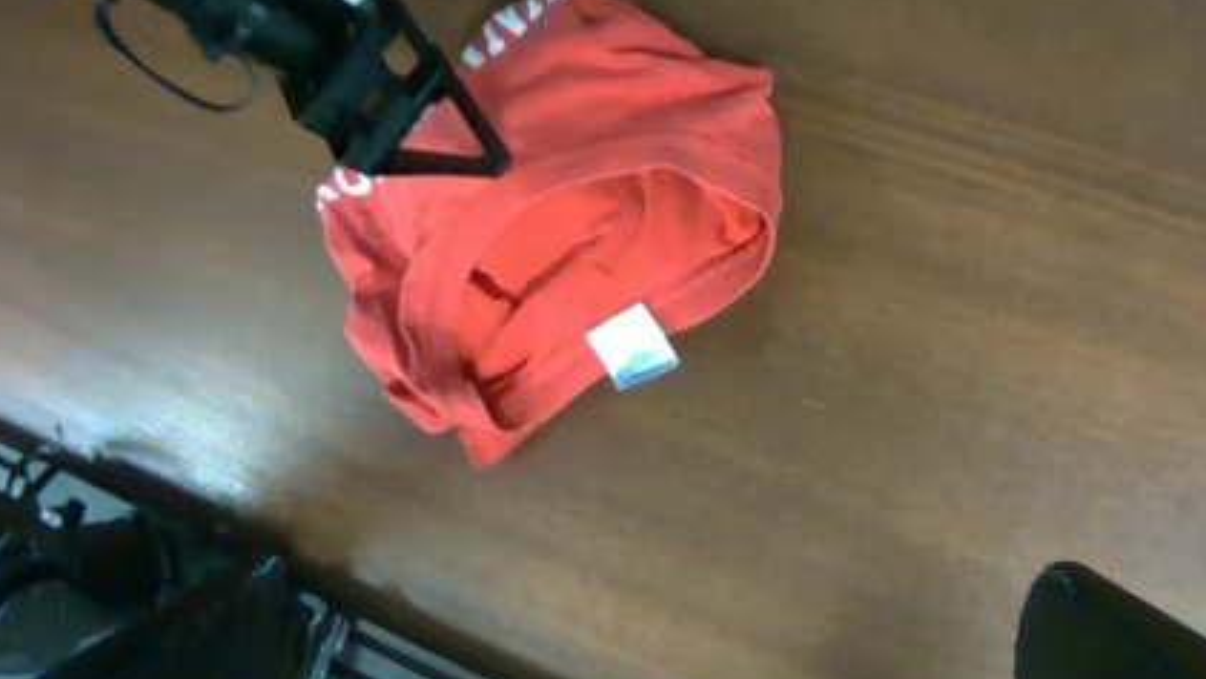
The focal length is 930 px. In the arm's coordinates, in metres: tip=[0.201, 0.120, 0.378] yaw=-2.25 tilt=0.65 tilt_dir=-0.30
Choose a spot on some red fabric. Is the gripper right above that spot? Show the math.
Red fabric: pixel (628, 213)
Where the gripper would land: (864, 464)
Gap right in the image ~ -0.110 m
Gap up in the image ~ 0.123 m
Image right, in the arm's axes = (cos(yaw), sin(yaw)) = (cos(-2.25), sin(-2.25)) = (-0.628, -0.778)
Image up, in the arm's axes = (-sin(yaw), cos(yaw)) = (0.778, -0.628)
Move = gap right * image right + gap up * image up = -0.110 * (-0.628, -0.778) + 0.123 * (0.778, -0.628) = (0.165, 0.008) m
Goal = tip + move = (0.201, 0.120) + (0.165, 0.008) = (0.366, 0.128) m
Distance to move = sqrt(0.165**2 + 0.008**2) = 0.165 m
Lined up (within 0.02 m)? 0.165 >= 0.02, so no
